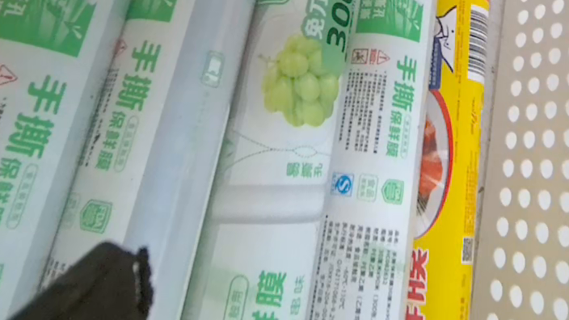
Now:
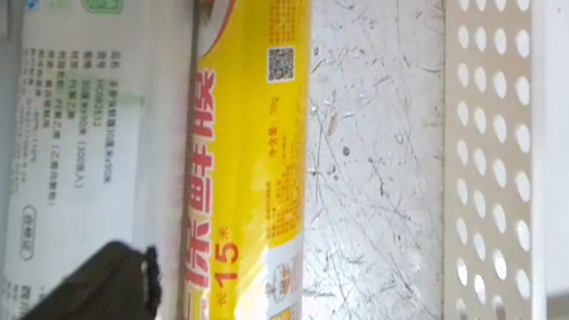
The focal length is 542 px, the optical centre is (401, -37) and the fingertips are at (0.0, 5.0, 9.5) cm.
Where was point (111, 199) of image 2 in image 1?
out of view
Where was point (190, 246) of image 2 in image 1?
out of view
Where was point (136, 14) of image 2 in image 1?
[406, 205]
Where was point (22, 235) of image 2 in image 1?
out of view
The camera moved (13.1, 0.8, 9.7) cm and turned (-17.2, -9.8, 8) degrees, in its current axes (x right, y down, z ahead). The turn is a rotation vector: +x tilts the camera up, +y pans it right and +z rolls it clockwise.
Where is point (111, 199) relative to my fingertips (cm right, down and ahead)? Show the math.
In image 1: out of view, so can't triangulate
Depth: about 15.1 cm
Right of the camera: about -8.1 cm
Down from the camera: about 6.2 cm
From the fingertips = (right, down, depth) - fingertips = (-8.1, 6.2, 15.1) - (0.0, 5.0, 9.5) = (-8.1, 1.2, 5.6) cm
Between the fingers? no
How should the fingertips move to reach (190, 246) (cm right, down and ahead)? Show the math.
In image 1: out of view, so can't triangulate
Depth: about 17.2 cm
Right of the camera: about -6.7 cm
Down from the camera: about 8.4 cm
From the fingertips = (right, down, depth) - fingertips = (-6.7, 8.4, 17.2) - (0.0, 5.0, 9.5) = (-6.7, 3.4, 7.7) cm
Between the fingers? no
